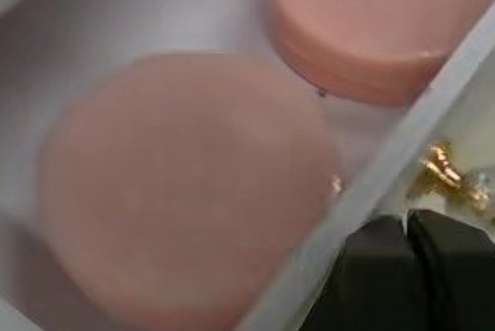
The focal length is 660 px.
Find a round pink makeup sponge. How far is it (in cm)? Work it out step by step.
Location: (188, 172)
Opposite edges: (88, 295), (271, 67)
Apparent size = √((271 - 88)² + (295 - 67)²) = 292 px
Real size ≈ 5.3 cm
Distance = focal length · real size / apparent size = 660 · 5.3 / 292 = 12.0 cm
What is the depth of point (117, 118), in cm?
11.8
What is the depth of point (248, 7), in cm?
15.5
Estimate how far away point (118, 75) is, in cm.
12.2
